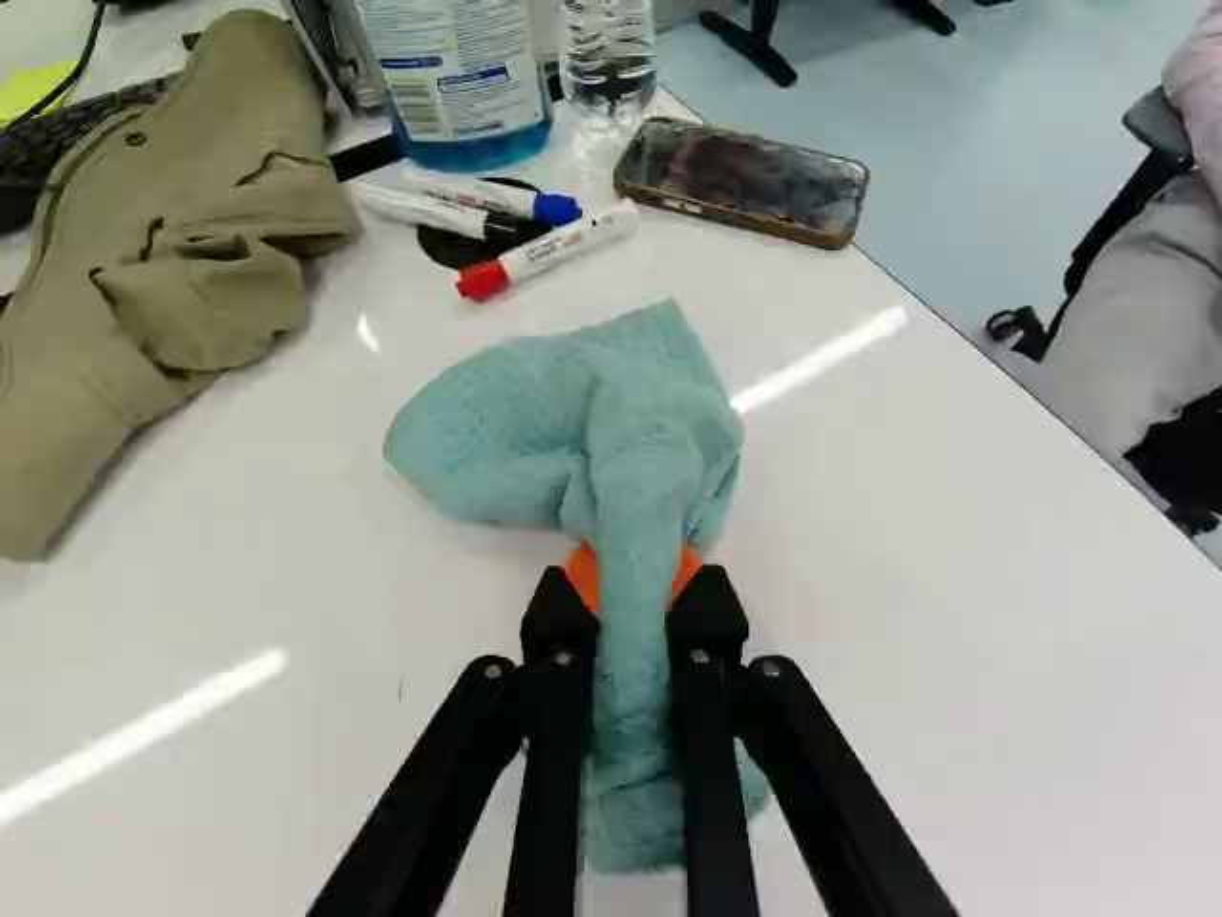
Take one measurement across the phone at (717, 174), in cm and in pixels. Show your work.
True size ≈ 16.0 cm
Edge pixels: (627, 152), (860, 209)
Size in pixels = √((860 − 627)² + (209 − 152)²) = 240 px
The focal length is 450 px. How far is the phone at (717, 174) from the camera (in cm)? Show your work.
Depth = focal length × true size / size in pixels = 450 × 16.0 / 240 = 30.0 cm
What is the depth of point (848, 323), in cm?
26.5
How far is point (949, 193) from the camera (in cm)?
148.9
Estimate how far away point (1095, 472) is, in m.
0.23
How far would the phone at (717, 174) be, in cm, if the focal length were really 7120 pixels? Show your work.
Depth = focal length × true size / size in pixels = 7120 × 16.0 / 240 = 474.7 cm
